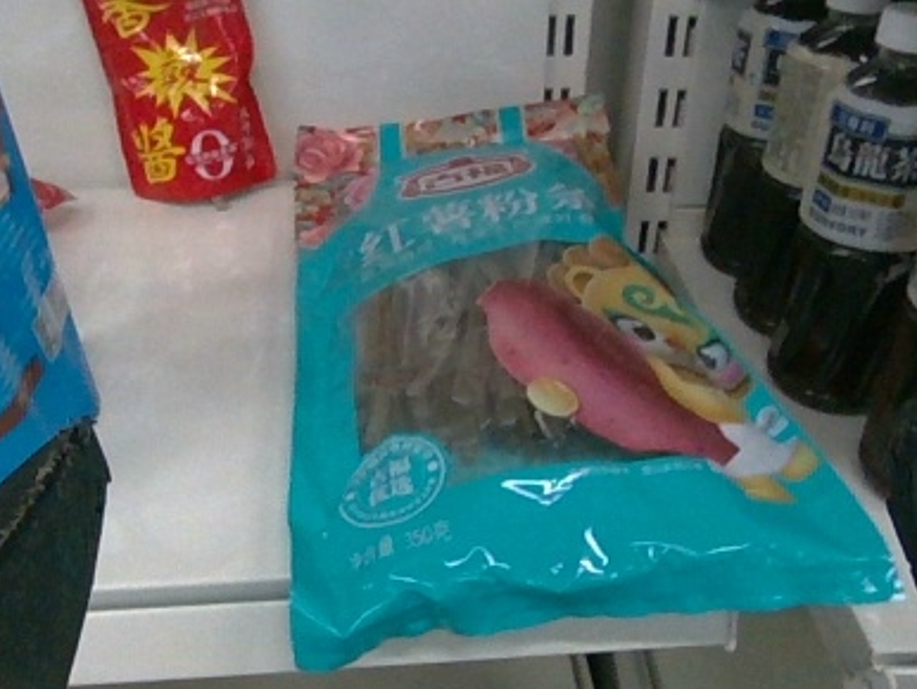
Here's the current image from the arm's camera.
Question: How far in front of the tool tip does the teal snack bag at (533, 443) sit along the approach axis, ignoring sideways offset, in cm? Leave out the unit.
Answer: 19.1

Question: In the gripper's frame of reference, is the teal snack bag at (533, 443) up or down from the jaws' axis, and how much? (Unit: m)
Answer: down by 0.169

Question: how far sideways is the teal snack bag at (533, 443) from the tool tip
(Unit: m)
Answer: right by 0.041

